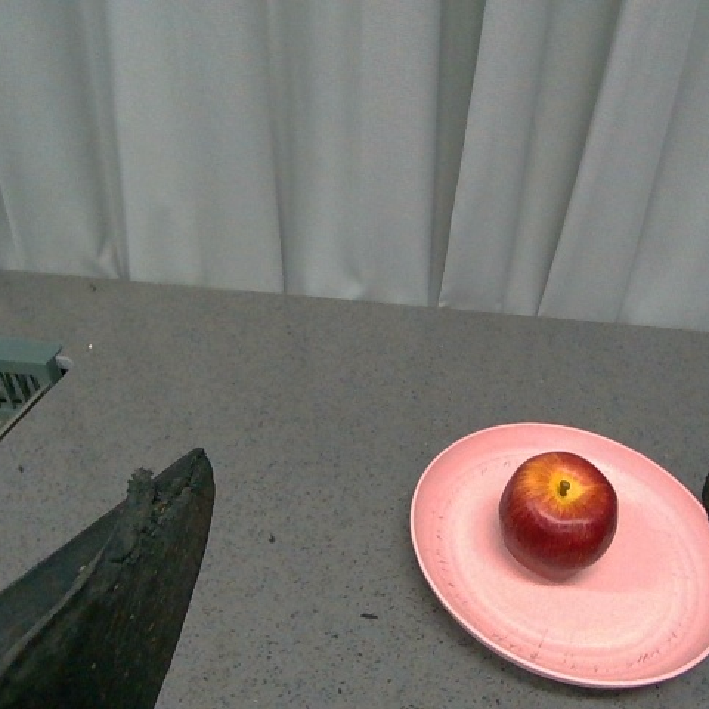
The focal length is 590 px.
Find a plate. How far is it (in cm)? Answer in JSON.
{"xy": [641, 616], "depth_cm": 39.3}
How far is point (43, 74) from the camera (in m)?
0.634
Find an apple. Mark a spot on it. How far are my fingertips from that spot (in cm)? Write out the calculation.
Where the fingertips would meet: pixel (459, 470), depth ≈ 10.2 cm
Apple: pixel (559, 501), depth ≈ 38.5 cm
Forward = object depth − fingertip depth = 38.5 − 10.2 = 28.3 cm
Right of the fingertips ≈ 9.4 cm
Down from the fingertips ≈ 7.2 cm
Straight-line distance = √(forward² + right² + down²) = √(28.3² + 9.4² + 7.2²) = 30.7 cm
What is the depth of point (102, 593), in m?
0.068
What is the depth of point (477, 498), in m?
0.466
